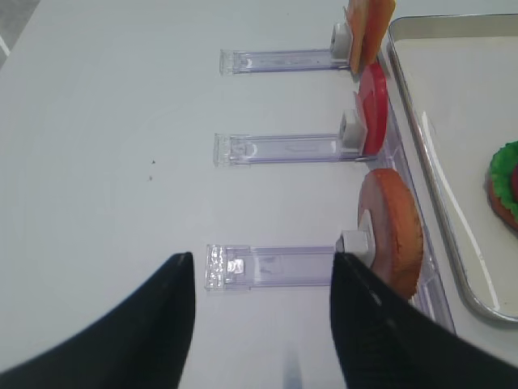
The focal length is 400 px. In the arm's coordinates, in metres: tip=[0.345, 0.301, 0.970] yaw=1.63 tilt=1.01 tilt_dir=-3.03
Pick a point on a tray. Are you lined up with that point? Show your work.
Tray: pixel (456, 62)
Spot straight below the gripper: (281, 381)
Offset right in the image ≈ 0.217 m
Offset up in the image ≈ 0.334 m
Image right, in the arm's axes = (cos(yaw), sin(yaw)) = (cos(1.63), sin(1.63)) = (-0.059, 0.998)
Image up, in the arm's axes = (-sin(yaw), cos(yaw)) = (-0.998, -0.059)
Move = offset right × image right + offset up × image up = 0.217 × (-0.059, 0.998) + 0.334 × (-0.998, -0.059) = (-0.346, 0.197) m
Target = tip + move = (0.345, 0.301) + (-0.346, 0.197) = (-0.001, 0.498) m
Length of the move = √((-0.346)² + 0.197²) = 0.398 m
Lined up (within 0.02 m)? 0.398 ≥ 0.02, so no
